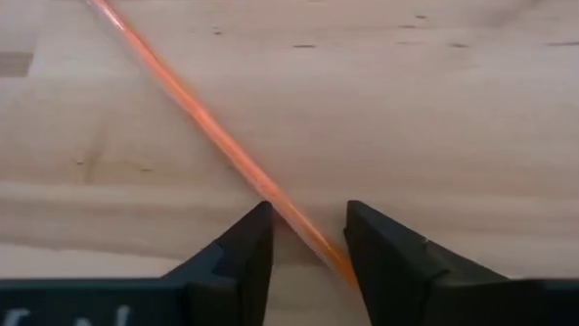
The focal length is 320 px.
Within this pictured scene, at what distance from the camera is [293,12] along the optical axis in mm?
124

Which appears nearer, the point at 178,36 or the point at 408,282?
the point at 408,282

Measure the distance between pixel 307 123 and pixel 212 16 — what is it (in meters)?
0.06

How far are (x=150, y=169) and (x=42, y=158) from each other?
0.141 ft

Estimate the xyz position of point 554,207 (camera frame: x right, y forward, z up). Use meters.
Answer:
(0.087, 0.105, -0.015)

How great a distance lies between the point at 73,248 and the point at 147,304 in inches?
3.78

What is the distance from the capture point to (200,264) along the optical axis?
0.210 feet

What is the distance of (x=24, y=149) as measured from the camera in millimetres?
117

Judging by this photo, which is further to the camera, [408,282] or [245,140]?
[245,140]

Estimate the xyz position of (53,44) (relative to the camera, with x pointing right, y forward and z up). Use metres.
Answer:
(-0.099, 0.129, 0.049)

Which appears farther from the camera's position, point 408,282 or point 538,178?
point 538,178

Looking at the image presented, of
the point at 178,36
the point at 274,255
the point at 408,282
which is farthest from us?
the point at 178,36

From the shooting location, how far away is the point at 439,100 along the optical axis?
0.12 m

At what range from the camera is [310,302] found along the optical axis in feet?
0.33

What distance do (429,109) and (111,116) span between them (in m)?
0.12

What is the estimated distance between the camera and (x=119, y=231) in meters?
0.11

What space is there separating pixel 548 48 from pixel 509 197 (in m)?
0.06

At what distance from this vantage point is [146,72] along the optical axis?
0.12 m

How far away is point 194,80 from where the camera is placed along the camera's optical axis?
120mm

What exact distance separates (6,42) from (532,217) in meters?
0.21

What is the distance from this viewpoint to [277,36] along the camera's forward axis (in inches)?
4.81

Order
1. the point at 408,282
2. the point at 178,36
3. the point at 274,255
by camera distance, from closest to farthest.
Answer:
the point at 408,282, the point at 274,255, the point at 178,36

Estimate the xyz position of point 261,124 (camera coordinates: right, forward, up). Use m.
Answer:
(-0.010, 0.114, 0.014)
